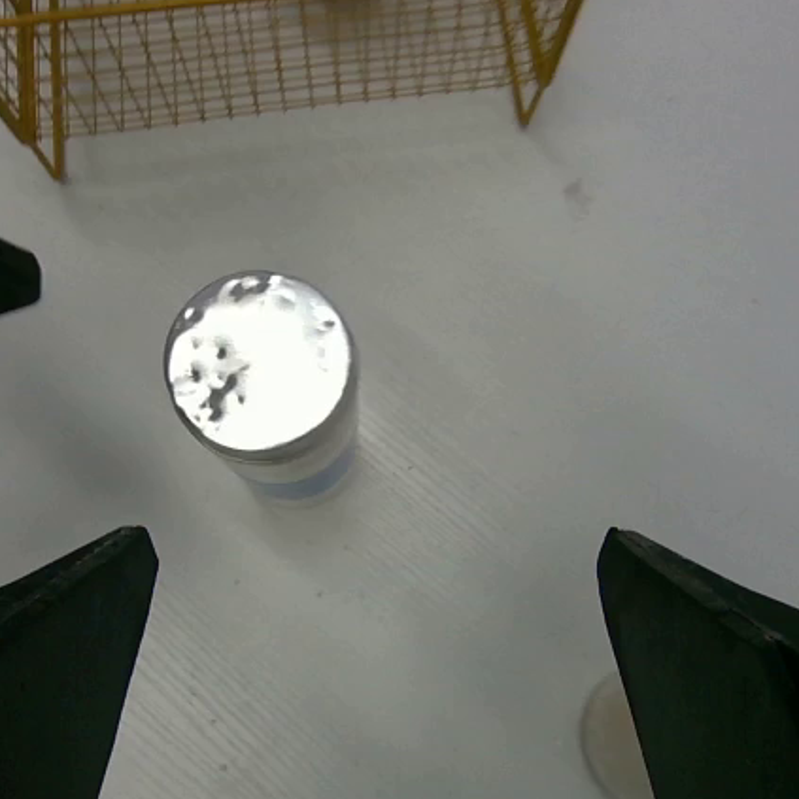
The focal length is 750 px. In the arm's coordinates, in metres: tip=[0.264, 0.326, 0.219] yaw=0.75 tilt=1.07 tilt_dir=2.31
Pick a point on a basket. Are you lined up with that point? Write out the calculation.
Basket: pixel (68, 63)
Where the gripper would land if it went straight down: (368, 579)
Error right in the image ~ -0.167 m
Error up in the image ~ 0.283 m
Image right, in the arm's axes = (cos(yaw), sin(yaw)) = (cos(0.75), sin(0.75)) = (0.732, 0.682)
Image up, in the arm's axes = (-sin(yaw), cos(yaw)) = (-0.682, 0.732)
Move = error right * image right + error up * image up = -0.167 * (0.732, 0.682) + 0.283 * (-0.682, 0.732) = (-0.315, 0.093) m
Goal = tip + move = (0.264, 0.326) + (-0.315, 0.093) = (-0.051, 0.419) m
Length of the move = sqrt((-0.315)**2 + 0.093**2) = 0.328 m
Lined up (within 0.02 m)? 0.328 >= 0.02, so no
